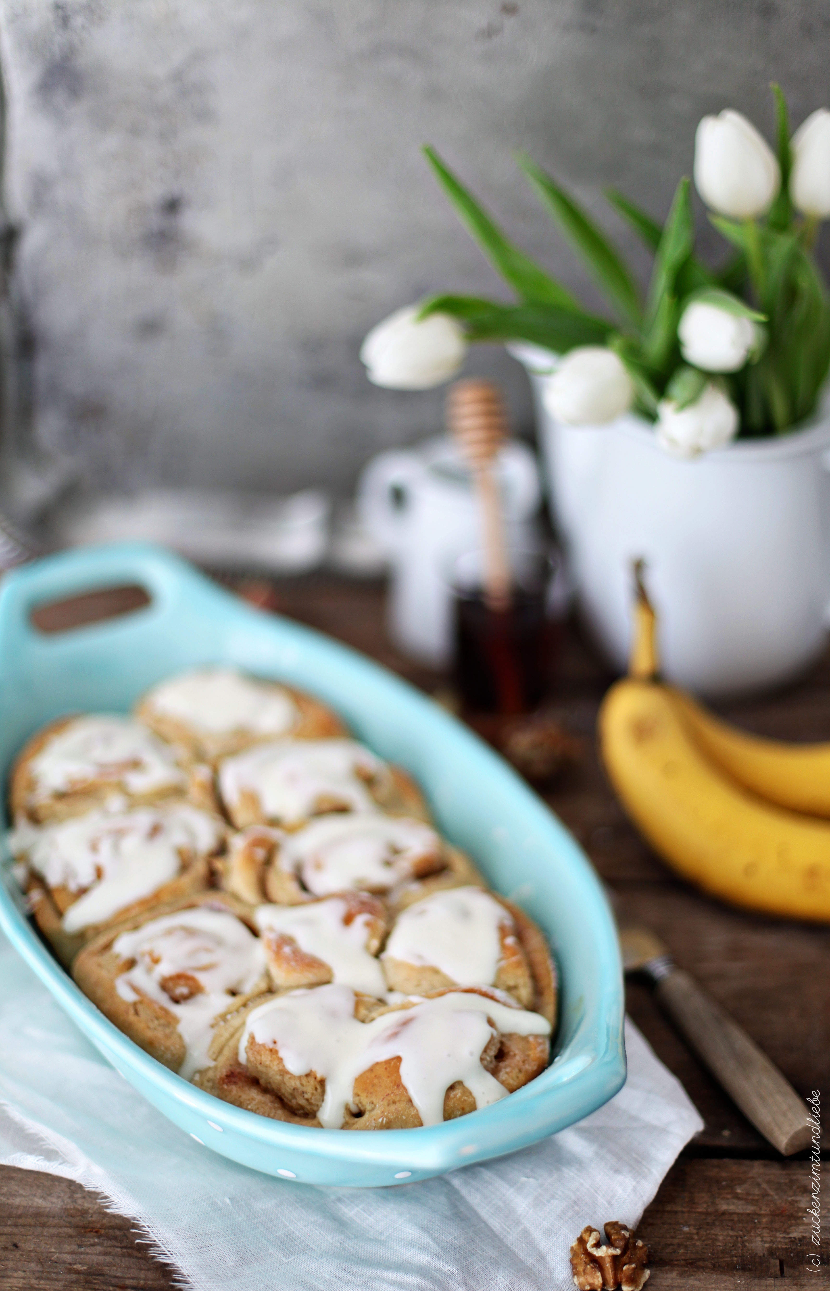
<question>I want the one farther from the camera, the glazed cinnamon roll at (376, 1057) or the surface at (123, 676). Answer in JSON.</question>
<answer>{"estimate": "surface at (123, 676)"}</answer>
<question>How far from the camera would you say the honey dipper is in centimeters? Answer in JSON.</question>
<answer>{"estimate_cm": 57.7}</answer>
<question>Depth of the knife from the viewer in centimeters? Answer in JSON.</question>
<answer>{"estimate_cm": 45.2}</answer>
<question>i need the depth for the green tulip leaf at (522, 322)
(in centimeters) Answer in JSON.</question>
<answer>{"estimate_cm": 53.4}</answer>
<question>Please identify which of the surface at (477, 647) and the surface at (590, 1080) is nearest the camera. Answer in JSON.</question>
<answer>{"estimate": "surface at (590, 1080)"}</answer>
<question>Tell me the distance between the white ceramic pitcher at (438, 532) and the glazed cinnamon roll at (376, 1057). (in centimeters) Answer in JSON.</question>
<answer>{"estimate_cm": 28.3}</answer>
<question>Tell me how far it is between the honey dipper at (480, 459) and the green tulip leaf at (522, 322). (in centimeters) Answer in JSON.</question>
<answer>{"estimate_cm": 6.4}</answer>
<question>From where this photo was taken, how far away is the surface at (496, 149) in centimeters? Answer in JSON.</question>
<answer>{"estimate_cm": 60.1}</answer>
